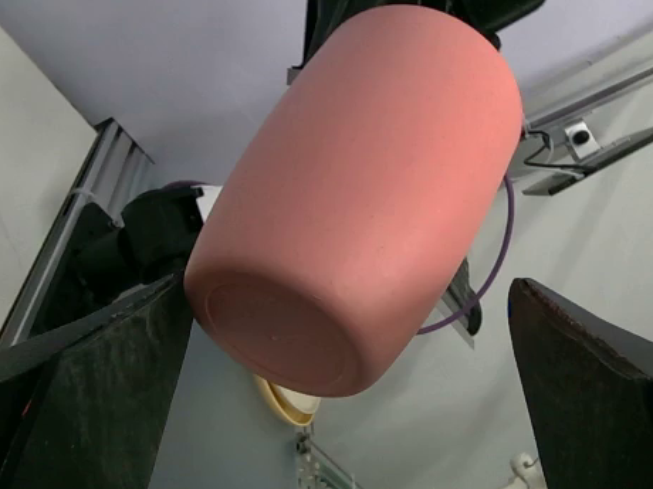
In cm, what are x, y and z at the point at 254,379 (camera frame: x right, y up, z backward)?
(-10.9, -20.7, -87.6)

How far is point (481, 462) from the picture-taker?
175.5 centimetres

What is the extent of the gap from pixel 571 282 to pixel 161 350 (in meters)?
1.263

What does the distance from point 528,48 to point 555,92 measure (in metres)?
0.104

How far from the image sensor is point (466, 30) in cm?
16.2

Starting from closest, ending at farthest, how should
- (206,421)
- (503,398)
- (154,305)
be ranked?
(154,305)
(206,421)
(503,398)

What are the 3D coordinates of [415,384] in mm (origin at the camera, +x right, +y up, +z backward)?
(231, -362, -1439)

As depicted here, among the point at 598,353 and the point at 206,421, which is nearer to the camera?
the point at 598,353

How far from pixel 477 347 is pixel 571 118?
69.7 cm

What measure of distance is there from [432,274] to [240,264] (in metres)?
0.044

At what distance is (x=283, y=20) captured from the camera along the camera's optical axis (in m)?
0.738

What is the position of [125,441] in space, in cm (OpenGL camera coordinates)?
(-4.0, -3.9, -11.6)

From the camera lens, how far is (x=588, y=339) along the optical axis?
9.6cm

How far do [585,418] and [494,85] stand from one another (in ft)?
0.324

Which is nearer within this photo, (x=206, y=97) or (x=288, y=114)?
(x=288, y=114)

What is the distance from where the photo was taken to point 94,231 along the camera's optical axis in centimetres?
64.9

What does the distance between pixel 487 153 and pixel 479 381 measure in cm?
142.6

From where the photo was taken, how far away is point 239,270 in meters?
0.118

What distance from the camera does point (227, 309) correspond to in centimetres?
13.2

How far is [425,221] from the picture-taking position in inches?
5.04

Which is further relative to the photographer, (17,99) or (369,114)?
(17,99)

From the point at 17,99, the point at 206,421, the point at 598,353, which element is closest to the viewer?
the point at 598,353

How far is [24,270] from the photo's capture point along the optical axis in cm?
54.8
